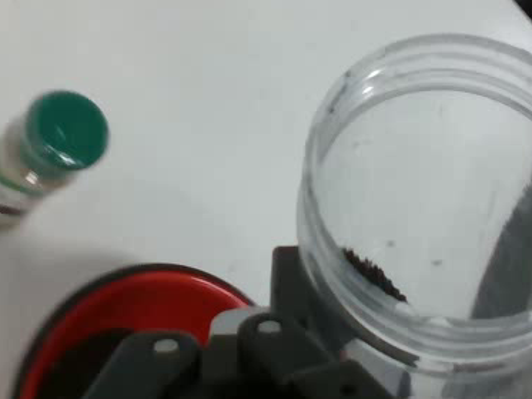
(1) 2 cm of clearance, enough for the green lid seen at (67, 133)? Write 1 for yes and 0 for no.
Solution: 0
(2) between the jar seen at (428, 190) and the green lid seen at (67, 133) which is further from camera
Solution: the green lid
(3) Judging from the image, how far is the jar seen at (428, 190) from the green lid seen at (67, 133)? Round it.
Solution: 23 cm
